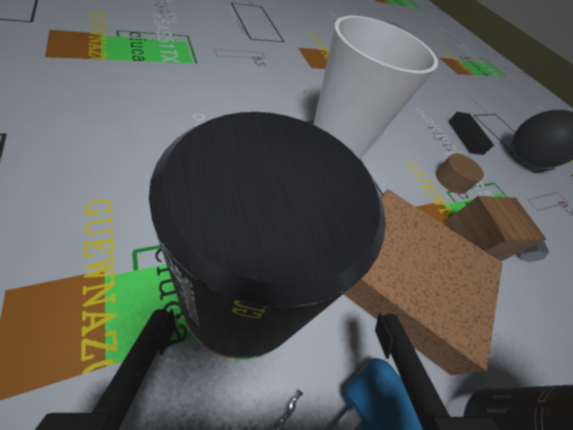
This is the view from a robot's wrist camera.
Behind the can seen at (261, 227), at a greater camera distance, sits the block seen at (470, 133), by 25.3 cm.
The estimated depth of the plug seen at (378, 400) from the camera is 13.7 cm.
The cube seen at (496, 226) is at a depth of 20.2 cm.
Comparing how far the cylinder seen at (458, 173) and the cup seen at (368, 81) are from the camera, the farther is the cylinder.
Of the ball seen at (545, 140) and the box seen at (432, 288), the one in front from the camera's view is the box.
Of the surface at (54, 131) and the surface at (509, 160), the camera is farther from the surface at (509, 160).
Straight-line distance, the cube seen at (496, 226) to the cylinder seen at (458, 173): 7.8 cm.
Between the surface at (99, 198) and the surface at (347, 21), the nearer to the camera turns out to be the surface at (99, 198).
